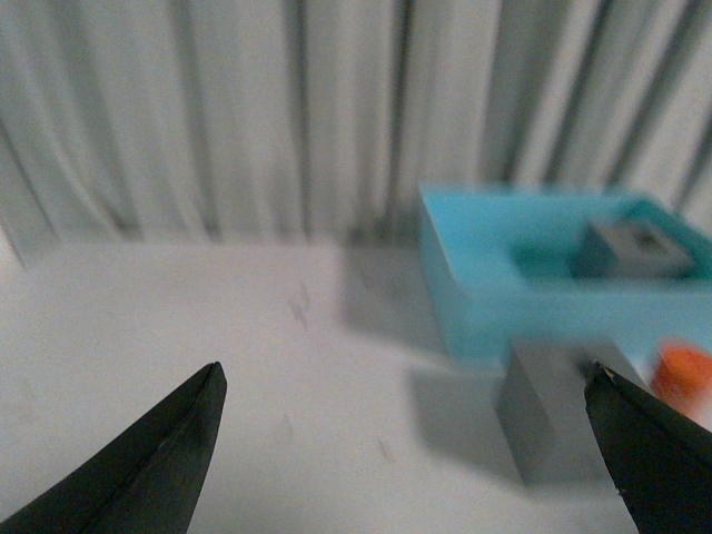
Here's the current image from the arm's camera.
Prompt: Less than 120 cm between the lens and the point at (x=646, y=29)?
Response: Yes.

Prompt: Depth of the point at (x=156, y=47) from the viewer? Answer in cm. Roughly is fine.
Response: 50 cm.

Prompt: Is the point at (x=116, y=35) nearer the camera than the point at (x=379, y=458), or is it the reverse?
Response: The point at (x=379, y=458).

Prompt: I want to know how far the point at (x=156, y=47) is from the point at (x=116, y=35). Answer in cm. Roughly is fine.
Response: 4 cm.

